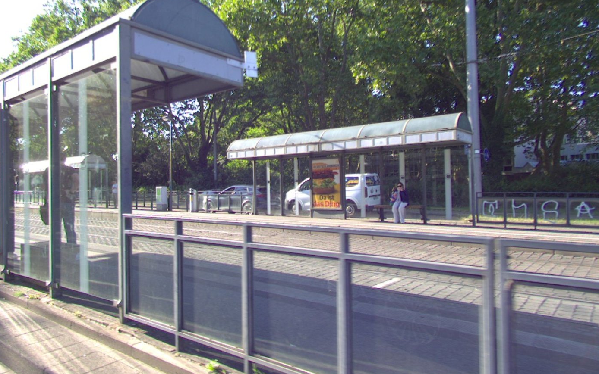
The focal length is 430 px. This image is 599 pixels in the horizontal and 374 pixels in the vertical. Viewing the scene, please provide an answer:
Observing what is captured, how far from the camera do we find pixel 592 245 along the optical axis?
9.22 meters

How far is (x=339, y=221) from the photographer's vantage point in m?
15.3

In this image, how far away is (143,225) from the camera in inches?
678

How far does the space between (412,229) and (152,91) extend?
8367 millimetres

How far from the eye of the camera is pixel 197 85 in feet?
17.7

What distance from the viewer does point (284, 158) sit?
1690 cm

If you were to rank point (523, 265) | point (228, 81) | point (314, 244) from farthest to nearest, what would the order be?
point (314, 244), point (523, 265), point (228, 81)

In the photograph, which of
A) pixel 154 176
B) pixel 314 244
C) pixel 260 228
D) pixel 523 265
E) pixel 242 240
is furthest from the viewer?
pixel 154 176

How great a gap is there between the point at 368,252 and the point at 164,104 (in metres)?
5.92

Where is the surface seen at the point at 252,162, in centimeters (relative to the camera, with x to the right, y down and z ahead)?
(-196, -99, 1764)

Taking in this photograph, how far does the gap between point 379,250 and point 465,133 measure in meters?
4.30

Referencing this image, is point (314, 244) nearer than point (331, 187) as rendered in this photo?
Yes

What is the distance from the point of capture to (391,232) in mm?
11523

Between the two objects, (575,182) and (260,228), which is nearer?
(260,228)

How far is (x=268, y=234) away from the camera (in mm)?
13446

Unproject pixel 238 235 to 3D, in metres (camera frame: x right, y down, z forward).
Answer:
(-1.94, 1.51, 13.60)

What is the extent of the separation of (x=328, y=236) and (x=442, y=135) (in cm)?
407

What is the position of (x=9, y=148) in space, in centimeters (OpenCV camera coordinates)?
(-378, -49, 522)

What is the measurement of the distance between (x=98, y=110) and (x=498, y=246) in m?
8.74

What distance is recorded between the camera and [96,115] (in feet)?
22.3

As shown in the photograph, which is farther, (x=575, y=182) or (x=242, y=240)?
(x=575, y=182)

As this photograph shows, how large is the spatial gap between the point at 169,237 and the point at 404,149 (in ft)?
25.6

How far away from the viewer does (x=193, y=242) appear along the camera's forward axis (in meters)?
11.7
